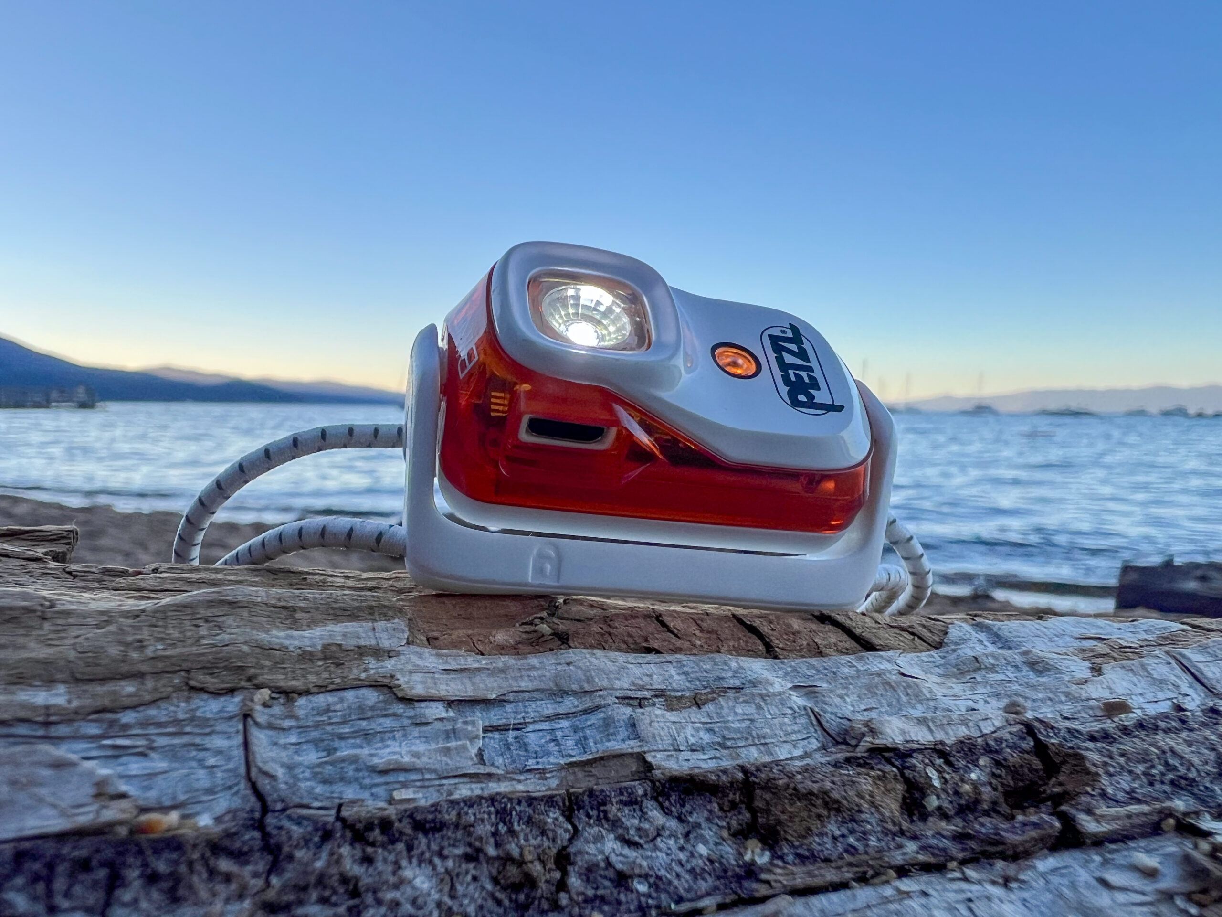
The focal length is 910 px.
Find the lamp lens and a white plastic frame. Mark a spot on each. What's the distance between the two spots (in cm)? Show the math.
Lamp lens: pixel (587, 315), depth ≈ 11.0 cm
White plastic frame: pixel (612, 557), depth ≈ 10.7 cm
Gap in the image plane ≈ 2.9 cm
Depth gap = 11.0 - 10.7 = 0.3 cm
Straight-line distance = √(gap in the image plane² + depth gap²) = √(2.9² + 0.3²) = 2.9 cm
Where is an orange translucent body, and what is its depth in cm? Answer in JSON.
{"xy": [612, 455], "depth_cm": 10.5}
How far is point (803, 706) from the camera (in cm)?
8.9
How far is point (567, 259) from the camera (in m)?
0.11
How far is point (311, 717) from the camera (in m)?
0.08
